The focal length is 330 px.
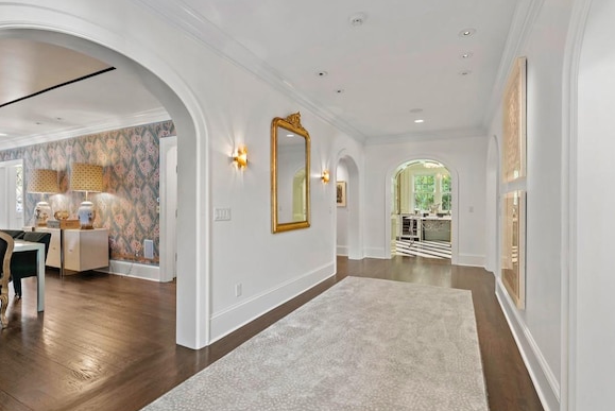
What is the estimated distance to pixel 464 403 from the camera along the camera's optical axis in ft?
6.17

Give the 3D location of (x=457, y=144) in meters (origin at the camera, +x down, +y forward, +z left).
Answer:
(-1.16, 6.34, -2.87)

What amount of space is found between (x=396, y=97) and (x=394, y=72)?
84 centimetres

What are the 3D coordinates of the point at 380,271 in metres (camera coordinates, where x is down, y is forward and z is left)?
(1.12, 5.59, -1.25)

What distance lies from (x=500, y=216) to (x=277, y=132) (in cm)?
281

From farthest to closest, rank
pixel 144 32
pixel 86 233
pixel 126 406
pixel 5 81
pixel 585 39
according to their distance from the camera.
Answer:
1. pixel 86 233
2. pixel 5 81
3. pixel 144 32
4. pixel 126 406
5. pixel 585 39

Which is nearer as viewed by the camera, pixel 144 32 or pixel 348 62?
pixel 144 32

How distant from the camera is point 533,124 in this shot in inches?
87.8

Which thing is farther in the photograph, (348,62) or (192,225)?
(348,62)

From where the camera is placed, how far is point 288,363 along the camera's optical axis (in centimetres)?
233

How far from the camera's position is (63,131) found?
19.7ft

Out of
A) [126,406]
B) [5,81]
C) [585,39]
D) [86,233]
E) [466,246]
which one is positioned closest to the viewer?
[585,39]

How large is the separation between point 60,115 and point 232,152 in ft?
12.7

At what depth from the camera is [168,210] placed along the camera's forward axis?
498cm

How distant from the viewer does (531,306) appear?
7.58 ft

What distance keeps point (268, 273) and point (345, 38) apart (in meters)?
2.41

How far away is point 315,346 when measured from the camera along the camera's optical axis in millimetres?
2623

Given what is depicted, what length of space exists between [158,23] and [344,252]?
6.05 metres

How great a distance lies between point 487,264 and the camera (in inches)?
228

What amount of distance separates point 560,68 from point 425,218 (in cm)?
861

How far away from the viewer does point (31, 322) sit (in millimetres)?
3170

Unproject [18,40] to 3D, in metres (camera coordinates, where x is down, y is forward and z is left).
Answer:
(-1.38, 2.74, 2.43)
